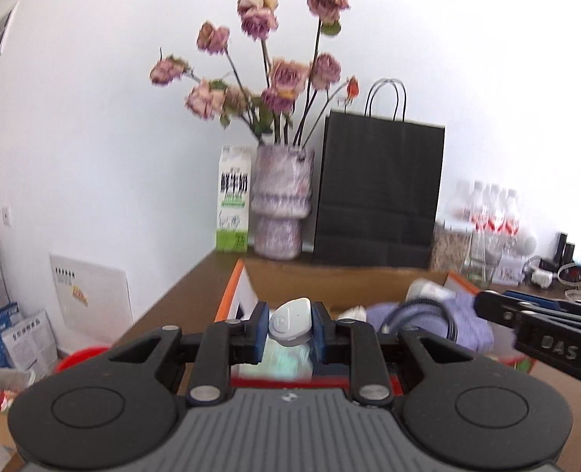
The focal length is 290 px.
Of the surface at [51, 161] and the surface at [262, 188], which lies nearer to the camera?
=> The surface at [262, 188].
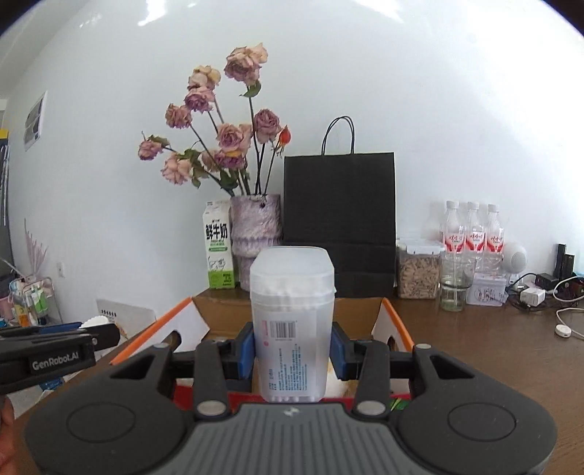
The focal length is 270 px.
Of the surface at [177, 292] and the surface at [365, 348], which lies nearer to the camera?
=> The surface at [365, 348].
